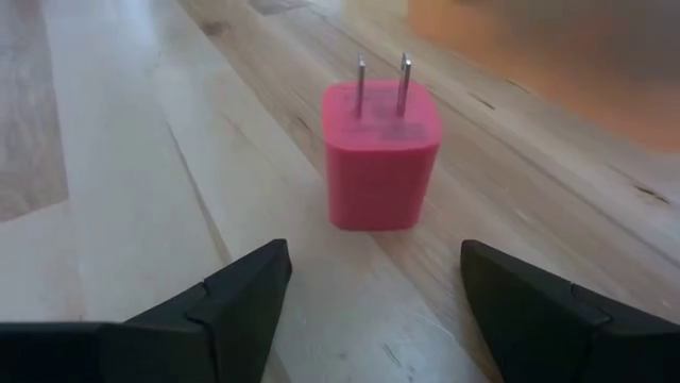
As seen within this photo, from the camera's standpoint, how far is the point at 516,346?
3.09 inches

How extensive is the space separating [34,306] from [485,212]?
142mm

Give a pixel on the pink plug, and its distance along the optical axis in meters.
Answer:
(379,154), 0.090 meters

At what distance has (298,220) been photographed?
11.8 cm

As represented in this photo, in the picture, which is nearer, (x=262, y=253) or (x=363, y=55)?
(x=262, y=253)

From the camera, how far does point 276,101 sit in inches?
6.36

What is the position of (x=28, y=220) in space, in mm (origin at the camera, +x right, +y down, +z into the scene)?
(-108, 9, 118)

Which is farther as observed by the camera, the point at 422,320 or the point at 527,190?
the point at 527,190

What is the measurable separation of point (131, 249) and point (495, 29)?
0.193m

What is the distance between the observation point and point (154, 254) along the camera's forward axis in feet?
0.358

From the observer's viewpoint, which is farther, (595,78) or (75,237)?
(595,78)

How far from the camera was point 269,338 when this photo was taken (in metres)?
0.090

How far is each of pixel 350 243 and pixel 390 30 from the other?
15.1 cm

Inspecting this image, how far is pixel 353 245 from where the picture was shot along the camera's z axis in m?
0.112

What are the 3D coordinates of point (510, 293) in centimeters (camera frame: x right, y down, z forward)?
(3.9, 2.3, 8.0)

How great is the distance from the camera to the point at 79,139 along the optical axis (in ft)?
0.474

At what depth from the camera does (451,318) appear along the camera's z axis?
9.7 centimetres

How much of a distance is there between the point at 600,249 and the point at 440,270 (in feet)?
0.177
